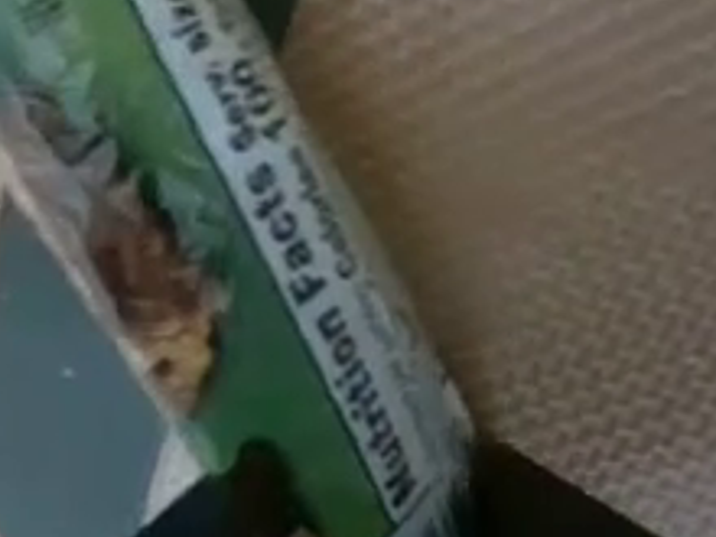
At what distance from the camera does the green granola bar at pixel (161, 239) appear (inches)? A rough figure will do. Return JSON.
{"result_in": 3}
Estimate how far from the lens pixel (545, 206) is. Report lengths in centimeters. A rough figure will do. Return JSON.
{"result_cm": 9}
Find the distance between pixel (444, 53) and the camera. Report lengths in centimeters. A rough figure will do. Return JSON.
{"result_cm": 9}
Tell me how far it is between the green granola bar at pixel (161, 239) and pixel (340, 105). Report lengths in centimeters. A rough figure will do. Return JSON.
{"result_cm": 2}
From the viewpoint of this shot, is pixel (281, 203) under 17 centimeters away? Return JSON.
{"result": true}
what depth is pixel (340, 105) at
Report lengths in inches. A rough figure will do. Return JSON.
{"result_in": 4}
